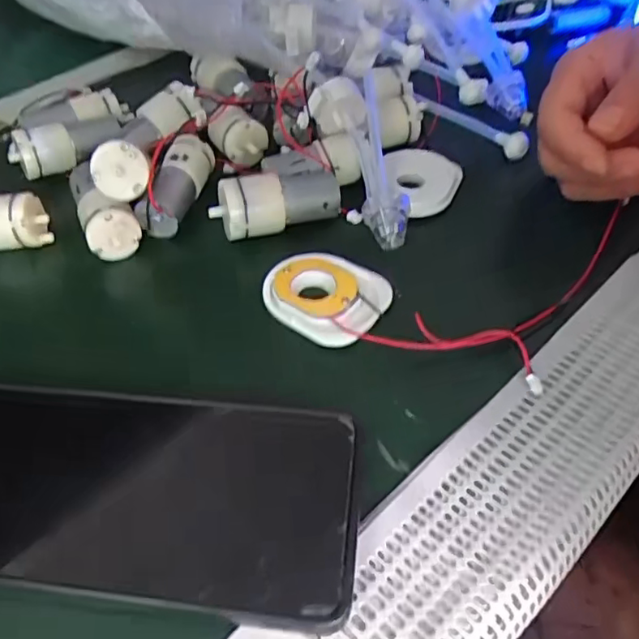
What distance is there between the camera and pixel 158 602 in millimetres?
172

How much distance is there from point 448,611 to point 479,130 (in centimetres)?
29.2

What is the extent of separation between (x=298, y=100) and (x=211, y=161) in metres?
0.07

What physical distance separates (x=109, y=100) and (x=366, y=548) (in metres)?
0.31

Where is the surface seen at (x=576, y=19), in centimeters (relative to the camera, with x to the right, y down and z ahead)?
(19.5, -22.9, 47.1)

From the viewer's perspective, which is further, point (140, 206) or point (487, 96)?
point (487, 96)

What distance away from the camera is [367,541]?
0.20 metres

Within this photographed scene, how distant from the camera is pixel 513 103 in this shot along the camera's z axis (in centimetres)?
38.8

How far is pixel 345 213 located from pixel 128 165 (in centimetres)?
11.4

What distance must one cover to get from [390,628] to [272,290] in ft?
0.52

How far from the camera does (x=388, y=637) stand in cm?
17.4

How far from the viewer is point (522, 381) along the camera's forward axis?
24.3 centimetres

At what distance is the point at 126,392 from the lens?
0.23 m

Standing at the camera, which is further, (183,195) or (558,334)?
(183,195)

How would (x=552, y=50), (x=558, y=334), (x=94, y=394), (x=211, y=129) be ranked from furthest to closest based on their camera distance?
(x=552, y=50) → (x=211, y=129) → (x=558, y=334) → (x=94, y=394)

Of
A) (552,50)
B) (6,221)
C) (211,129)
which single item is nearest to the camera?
(6,221)

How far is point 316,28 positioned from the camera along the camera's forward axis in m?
0.38

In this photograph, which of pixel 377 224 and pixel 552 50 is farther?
pixel 552 50

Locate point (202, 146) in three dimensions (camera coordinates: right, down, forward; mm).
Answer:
(-67, -96, 331)

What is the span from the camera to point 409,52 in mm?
375

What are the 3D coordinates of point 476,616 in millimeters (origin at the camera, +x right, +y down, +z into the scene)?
(49, 93, 178)

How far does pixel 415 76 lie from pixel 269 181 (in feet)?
0.47

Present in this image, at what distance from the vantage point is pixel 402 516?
0.20m
